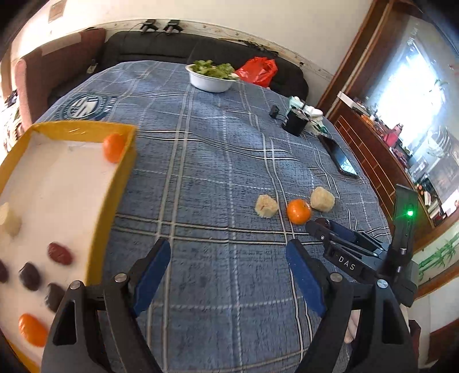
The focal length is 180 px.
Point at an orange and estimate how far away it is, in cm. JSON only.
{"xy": [298, 211], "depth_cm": 22.1}
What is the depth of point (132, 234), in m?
0.160
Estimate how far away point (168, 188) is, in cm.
20.9
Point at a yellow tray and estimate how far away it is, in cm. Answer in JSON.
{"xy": [113, 198], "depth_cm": 14.9}
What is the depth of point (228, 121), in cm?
31.6
